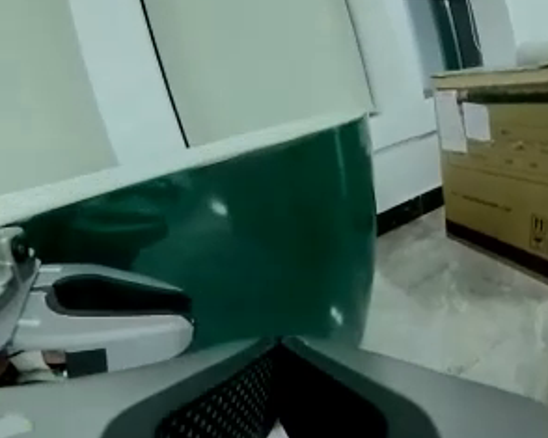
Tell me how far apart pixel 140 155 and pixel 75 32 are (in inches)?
20.25

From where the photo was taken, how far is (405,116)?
89.3 centimetres

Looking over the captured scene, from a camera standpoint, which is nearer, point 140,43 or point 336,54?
point 140,43

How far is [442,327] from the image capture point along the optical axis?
1.841 ft

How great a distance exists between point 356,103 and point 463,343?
89.5 centimetres

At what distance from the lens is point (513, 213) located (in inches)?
22.36

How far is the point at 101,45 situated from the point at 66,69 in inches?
8.88

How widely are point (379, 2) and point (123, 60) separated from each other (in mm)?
852

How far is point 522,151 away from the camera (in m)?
0.483

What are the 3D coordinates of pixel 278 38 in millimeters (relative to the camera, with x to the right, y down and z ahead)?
(11, -640, 887)

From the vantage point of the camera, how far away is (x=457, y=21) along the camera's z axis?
1121 millimetres

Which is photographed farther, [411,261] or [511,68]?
[411,261]

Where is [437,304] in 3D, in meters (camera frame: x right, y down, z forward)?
(0.403, 0.218, 0.625)

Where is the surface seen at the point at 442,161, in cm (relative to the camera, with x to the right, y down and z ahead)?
(50.5, -17.1, 75.1)

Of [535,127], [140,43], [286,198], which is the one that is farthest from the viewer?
[140,43]

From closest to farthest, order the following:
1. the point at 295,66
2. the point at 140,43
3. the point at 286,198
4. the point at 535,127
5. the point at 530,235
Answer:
the point at 286,198, the point at 535,127, the point at 530,235, the point at 140,43, the point at 295,66

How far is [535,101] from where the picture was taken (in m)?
0.406

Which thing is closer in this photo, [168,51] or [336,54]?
[168,51]

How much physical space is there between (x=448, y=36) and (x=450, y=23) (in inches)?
2.99

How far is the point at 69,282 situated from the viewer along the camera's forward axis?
6.49 inches

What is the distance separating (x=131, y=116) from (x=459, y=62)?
5.293 ft

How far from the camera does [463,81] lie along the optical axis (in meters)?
0.572

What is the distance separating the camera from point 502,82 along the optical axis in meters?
0.472
